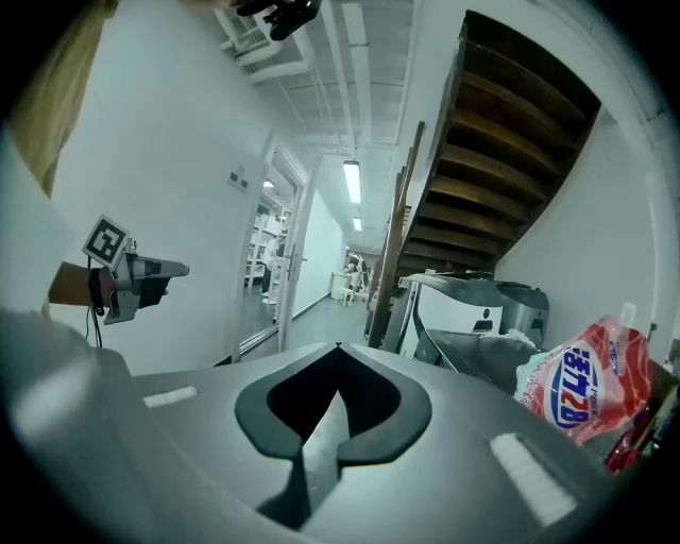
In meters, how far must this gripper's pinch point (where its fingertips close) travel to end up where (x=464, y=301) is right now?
0.830

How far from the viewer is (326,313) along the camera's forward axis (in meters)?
3.101

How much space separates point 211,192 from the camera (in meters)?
0.788

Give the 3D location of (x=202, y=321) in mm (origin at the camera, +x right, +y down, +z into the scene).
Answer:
(-950, 388, 860)

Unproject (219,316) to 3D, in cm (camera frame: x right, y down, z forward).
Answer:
(-92.4, 39.0, 101.4)

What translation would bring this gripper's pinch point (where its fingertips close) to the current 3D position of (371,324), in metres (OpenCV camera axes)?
(0.397, 0.729, 1.893)

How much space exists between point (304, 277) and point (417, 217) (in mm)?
1942

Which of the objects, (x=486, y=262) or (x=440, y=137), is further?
(x=486, y=262)

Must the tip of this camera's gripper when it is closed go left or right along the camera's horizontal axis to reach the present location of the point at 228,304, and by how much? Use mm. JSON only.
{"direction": "left", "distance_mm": 890}

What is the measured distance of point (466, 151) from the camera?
0.871 metres

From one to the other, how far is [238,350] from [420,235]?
82.79 inches

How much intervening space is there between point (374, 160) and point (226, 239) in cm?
209.3

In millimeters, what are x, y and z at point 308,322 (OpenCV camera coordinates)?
(-534, 942, 2499)

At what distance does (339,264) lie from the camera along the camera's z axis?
418.1 centimetres

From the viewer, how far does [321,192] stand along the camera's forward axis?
2.790 metres

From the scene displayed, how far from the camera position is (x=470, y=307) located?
648 millimetres

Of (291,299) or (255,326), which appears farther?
(255,326)

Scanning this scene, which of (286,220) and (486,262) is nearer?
(486,262)

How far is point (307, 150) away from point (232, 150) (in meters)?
1.260

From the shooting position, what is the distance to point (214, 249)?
35.81 inches

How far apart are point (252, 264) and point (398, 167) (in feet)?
11.782

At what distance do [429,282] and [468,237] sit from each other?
45.53 inches

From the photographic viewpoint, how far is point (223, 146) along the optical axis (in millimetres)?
742

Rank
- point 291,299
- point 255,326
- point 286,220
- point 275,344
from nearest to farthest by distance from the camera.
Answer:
point 291,299
point 275,344
point 255,326
point 286,220

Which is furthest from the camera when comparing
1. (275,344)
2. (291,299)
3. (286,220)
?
(286,220)

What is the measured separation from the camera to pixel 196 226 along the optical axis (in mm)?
740

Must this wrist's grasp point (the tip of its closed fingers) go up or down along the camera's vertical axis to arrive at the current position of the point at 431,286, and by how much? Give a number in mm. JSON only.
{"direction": "down", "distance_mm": 67}
